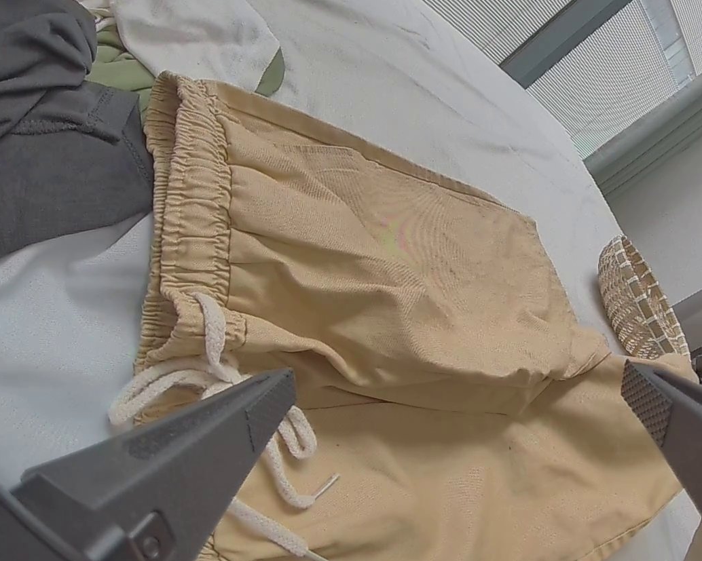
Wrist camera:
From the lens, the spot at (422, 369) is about 183 mm away.
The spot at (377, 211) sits 286 mm from the camera.
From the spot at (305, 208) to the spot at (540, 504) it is 284 mm.
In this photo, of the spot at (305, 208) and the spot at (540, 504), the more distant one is the spot at (540, 504).
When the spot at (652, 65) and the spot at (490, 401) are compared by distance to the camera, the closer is the spot at (490, 401).
